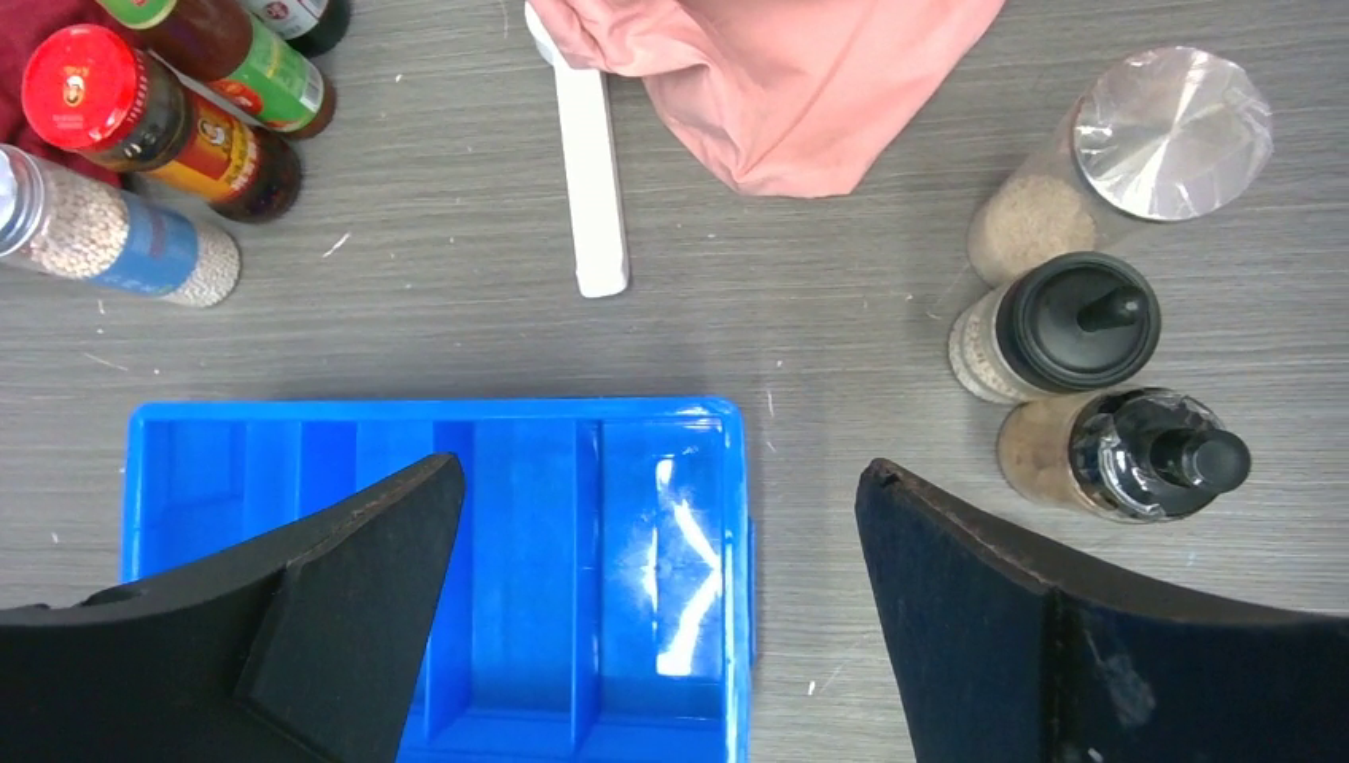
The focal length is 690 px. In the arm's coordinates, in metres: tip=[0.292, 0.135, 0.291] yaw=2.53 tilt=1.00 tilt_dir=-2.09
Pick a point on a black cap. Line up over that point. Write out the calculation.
Black cap: at (1079, 310)
Where the gripper would land: (718, 474)
Gap right in the image ≈ 0.160 m
Gap up in the image ≈ 0.070 m
Image right, in the arm's axes = (cos(yaw), sin(yaw)) = (cos(2.53), sin(2.53)) = (-0.819, 0.574)
Image up, in the arm's axes = (-sin(yaw), cos(yaw)) = (-0.574, -0.819)
Move = gap right * image right + gap up * image up = 0.160 * (-0.819, 0.574) + 0.070 * (-0.574, -0.819) = (-0.171, 0.035) m
New position = tip + move = (0.292, 0.135) + (-0.171, 0.035) = (0.121, 0.170) m
Distance to move = sqrt((-0.171)^2 + 0.035^2) = 0.175 m
Lined up already (within 0.02 m)? 0.175 >= 0.02, so no
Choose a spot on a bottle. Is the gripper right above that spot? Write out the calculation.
Bottle: at (1131, 457)
Where the gripper would land: (718, 474)
Gap right in the image ≈ 0.177 m
Gap up in the image ≈ 0.006 m
Image right, in the arm's axes = (cos(yaw), sin(yaw)) = (cos(2.53), sin(2.53)) = (-0.819, 0.574)
Image up, in the arm's axes = (-sin(yaw), cos(yaw)) = (-0.574, -0.819)
Move = gap right * image right + gap up * image up = 0.177 * (-0.819, 0.574) + 0.006 * (-0.574, -0.819) = (-0.148, 0.097) m
New position = tip + move = (0.292, 0.135) + (-0.148, 0.097) = (0.144, 0.232) m
Distance to move = sqrt((-0.148)^2 + 0.097^2) = 0.177 m
Lined up (within 0.02 m)? 0.177 >= 0.02, so no
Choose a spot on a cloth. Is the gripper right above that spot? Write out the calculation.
Cloth: at (789, 80)
Where the gripper would land: (718, 474)
Gap right in the image ≈ 0.043 m
Gap up in the image ≈ 0.240 m
Image right, in the arm's axes = (cos(yaw), sin(yaw)) = (cos(2.53), sin(2.53)) = (-0.819, 0.574)
Image up, in the arm's axes = (-sin(yaw), cos(yaw)) = (-0.574, -0.819)
Move = gap right * image right + gap up * image up = 0.043 * (-0.819, 0.574) + 0.240 * (-0.574, -0.819) = (-0.173, -0.172) m
New position = tip + move = (0.292, 0.135) + (-0.173, -0.172) = (0.119, -0.037) m
Distance to move = sqrt((-0.173)^2 + (-0.172)^2) = 0.244 m
Lined up (within 0.02 m)? 0.244 >= 0.02, so no
